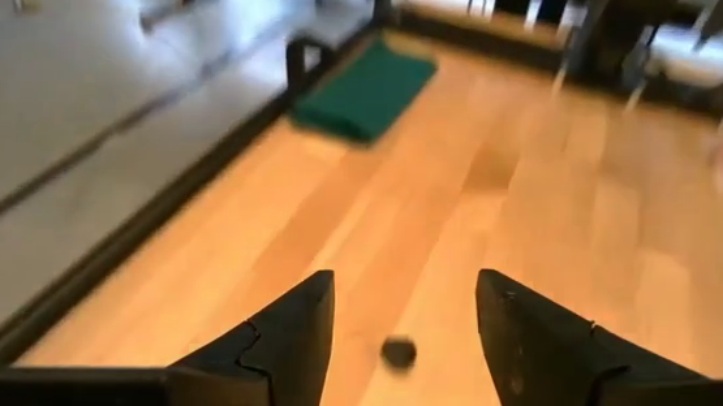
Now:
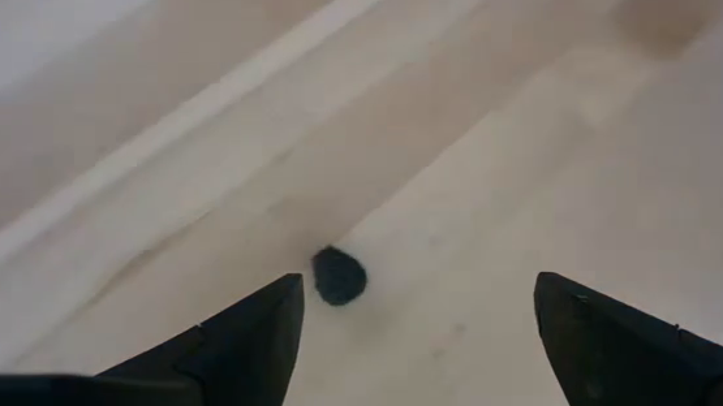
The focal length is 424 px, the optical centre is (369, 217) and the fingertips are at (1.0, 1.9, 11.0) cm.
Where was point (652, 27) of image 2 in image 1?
[489, 177]
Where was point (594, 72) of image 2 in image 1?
[475, 205]
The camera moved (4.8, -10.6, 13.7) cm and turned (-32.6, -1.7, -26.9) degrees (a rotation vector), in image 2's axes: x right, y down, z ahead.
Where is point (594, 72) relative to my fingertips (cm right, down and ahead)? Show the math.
Match in image 1: (475, 205)
Lens distortion: small
With the camera's turn undone = (475, 205) rotated by (32.6, 1.7, 26.9) degrees = (562, 7)
Parallax in y = 7 - 72 = -65 px
Pixels from centre = 7 - 217 = -210 px
Depth = (focal length × move down - pixels from centre × move ahead) / parallax = (424 × (-10.6) - (-210) × 13.7) / (-65) = (-4494.4 - (-2877)) / (-65) = -1617.4 / (-65) = 24.9 cm
Right of the camera ≈ 13.4 cm
Down from the camera ≈ -8.6 cm
Offset = (right, down, depth) - fingertips = (13.4, -8.6, 24.9) - (1.0, 1.9, 11.0) = (12.4, -10.5, 13.9) cm
Between the fingers? no
